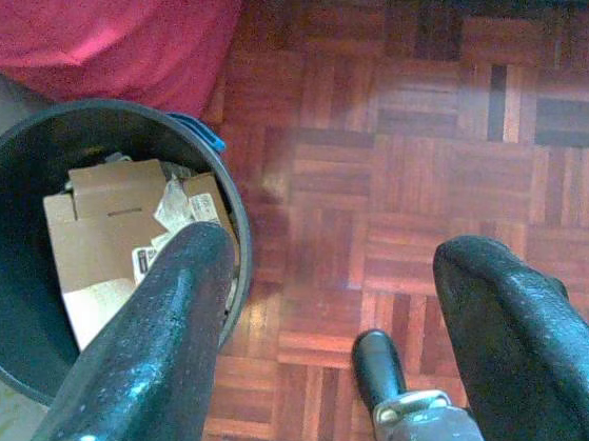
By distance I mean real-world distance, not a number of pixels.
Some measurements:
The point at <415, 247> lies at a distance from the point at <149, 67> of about 46.5 cm.
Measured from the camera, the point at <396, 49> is 68.7 cm away.
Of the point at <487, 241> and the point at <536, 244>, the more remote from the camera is the point at <536, 244>.
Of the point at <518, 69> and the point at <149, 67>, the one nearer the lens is the point at <149, 67>.
